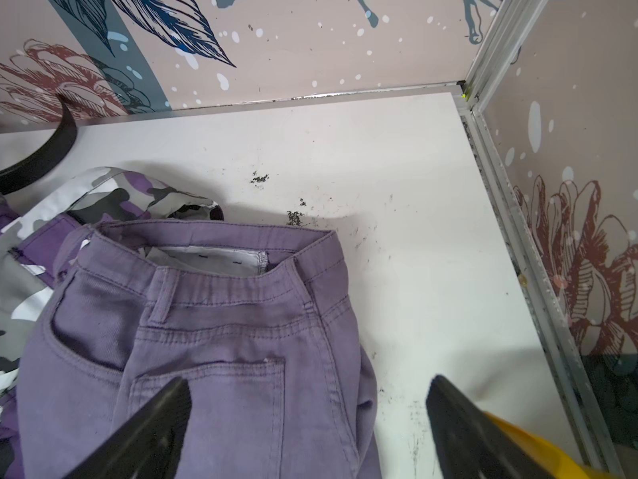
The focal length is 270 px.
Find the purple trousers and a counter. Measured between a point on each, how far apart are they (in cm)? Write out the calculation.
Purple trousers: at (218, 332), depth: about 25.9 cm
Counter: at (404, 207), depth: about 38.8 cm
Gap across the image: about 25.8 cm
Depth gap = 38.8 - 25.9 = 12.9 cm
Total distance = sqrt(gap across the image^2 + depth gap^2) = sqrt(25.8^2 + 12.9^2) = 28.8 cm
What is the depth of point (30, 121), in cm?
52.7
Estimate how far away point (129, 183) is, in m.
0.34
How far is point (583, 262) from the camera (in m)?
0.32
